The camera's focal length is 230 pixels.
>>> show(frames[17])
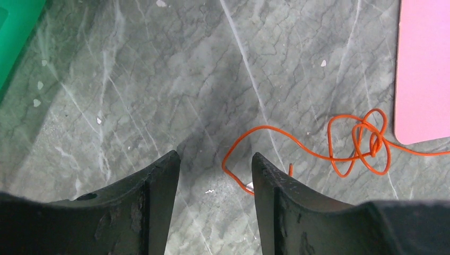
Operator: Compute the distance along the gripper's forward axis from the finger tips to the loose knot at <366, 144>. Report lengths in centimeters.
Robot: 1.9 centimeters
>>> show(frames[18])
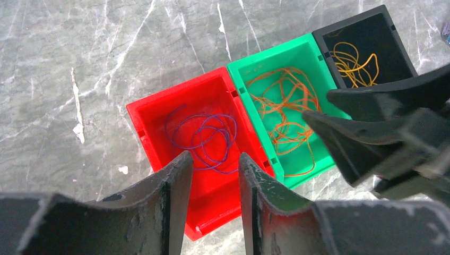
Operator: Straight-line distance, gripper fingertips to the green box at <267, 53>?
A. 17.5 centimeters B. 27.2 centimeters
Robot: A
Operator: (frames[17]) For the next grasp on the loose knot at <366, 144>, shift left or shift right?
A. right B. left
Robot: A
